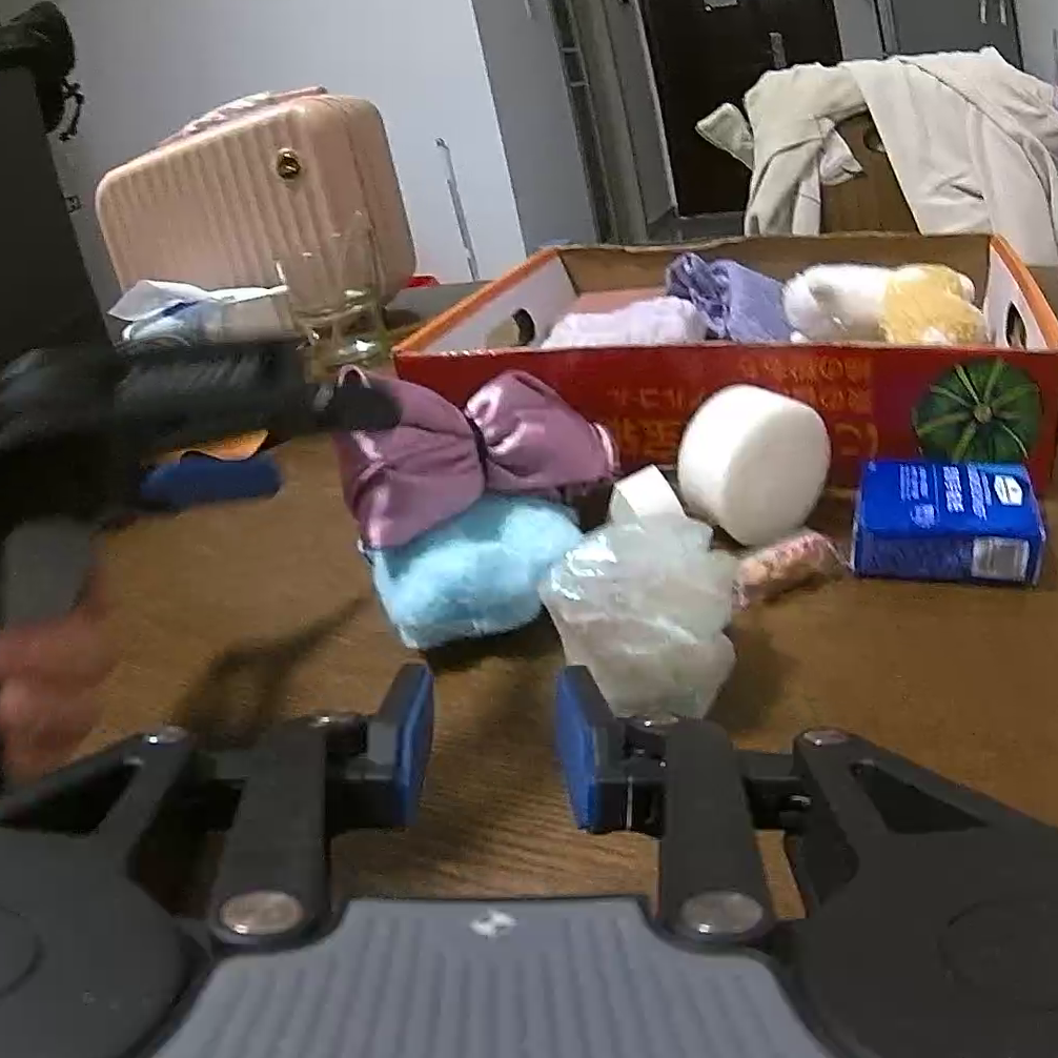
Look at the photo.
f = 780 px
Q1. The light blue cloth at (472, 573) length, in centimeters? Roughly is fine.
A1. 8

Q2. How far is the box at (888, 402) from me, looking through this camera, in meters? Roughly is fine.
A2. 0.30

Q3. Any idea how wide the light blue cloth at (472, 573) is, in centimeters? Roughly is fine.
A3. 5

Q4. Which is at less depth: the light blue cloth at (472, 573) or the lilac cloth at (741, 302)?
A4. light blue cloth

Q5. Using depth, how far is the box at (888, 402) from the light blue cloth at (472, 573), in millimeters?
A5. 188

